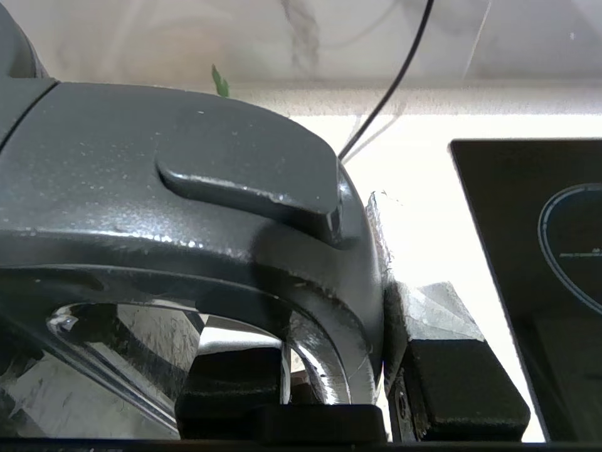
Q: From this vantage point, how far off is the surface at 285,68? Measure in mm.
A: 534 mm.
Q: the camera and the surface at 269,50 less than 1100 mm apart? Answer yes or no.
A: Yes.
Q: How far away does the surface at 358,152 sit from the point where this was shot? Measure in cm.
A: 54.9 cm.
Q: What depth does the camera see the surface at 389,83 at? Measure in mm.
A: 563 mm.
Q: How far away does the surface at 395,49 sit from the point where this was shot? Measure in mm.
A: 523 mm.
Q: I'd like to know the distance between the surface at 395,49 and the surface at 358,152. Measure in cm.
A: 13.7 cm.
